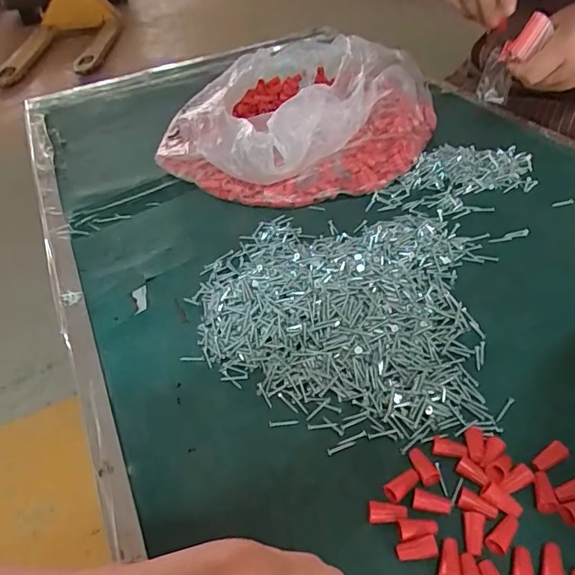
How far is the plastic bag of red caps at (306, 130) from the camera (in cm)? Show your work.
Opposite edges: (156, 157), (433, 102)
Actual span ≈ 36.3 cm
Apparent span = √((433 − 156)² + (157 − 102)²) = 282 px
Focal length ≈ 500 px
Depth = focal length × actual span / apparent span = 500 × 36.3 / 282 = 64.4 cm
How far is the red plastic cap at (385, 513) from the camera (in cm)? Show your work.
Opposite edges: (368, 512), (407, 512)
Actual span ≈ 2.4 cm
Apparent span = 407 − 368 = 39 px
Depth = focal length × actual span / apparent span = 500 × 2.4 / 39 = 30.8 cm
